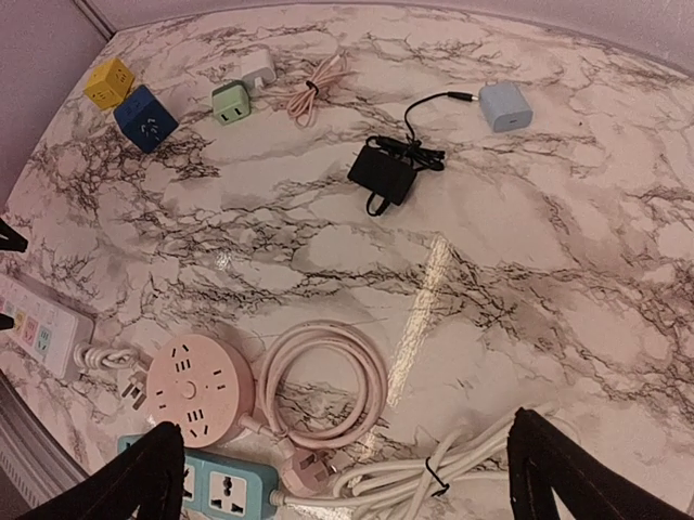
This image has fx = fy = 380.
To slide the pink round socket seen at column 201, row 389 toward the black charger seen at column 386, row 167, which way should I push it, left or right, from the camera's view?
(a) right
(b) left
(a) right

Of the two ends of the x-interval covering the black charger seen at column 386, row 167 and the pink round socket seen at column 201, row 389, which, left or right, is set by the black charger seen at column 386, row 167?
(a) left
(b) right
(b) right

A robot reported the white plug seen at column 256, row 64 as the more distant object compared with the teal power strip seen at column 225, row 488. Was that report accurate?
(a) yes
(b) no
(a) yes

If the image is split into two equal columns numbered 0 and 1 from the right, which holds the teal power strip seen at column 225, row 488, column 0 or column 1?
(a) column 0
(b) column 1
(b) column 1

